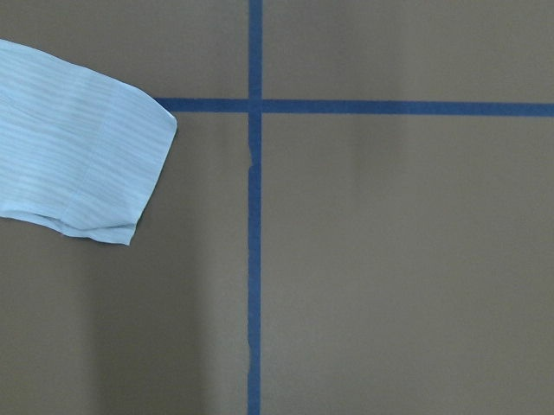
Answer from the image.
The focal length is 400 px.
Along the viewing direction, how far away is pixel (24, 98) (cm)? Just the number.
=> 28.9
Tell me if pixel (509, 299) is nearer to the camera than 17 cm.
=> No
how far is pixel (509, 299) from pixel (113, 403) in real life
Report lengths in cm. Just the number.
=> 32.0
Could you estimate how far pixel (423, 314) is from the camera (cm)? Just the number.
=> 31.3
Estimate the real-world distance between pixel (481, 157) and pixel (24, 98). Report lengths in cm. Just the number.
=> 34.2
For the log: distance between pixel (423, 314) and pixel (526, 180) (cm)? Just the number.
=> 13.1
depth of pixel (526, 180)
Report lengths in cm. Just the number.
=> 30.8
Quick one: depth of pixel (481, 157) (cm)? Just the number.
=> 30.5
